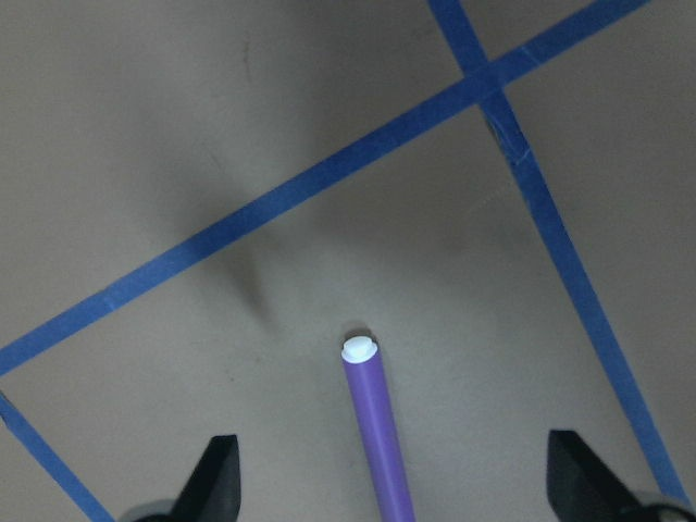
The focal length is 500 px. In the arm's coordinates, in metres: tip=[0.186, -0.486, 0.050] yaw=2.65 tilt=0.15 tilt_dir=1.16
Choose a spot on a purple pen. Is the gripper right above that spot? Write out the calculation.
Purple pen: pixel (361, 358)
Going straight down, the gripper lands at: (380, 372)
Error right in the picture ≈ -0.007 m
Error up in the picture ≈ 0.007 m
Picture right, in the arm's axes = (cos(yaw), sin(yaw)) = (cos(2.65), sin(2.65)) = (-0.882, 0.472)
Picture up, in the arm's axes = (-sin(yaw), cos(yaw)) = (-0.472, -0.882)
Move = error right · picture right + error up · picture up = -0.007 · (-0.882, 0.472) + 0.007 · (-0.472, -0.882) = (0.003, -0.009) m
Target = tip + move = (0.186, -0.486) + (0.003, -0.009) = (0.189, -0.495) m
Distance to move = √(0.003² + (-0.009)²) = 0.009 m
Lined up (within 0.02 m)? 0.009 < 0.02, so yes
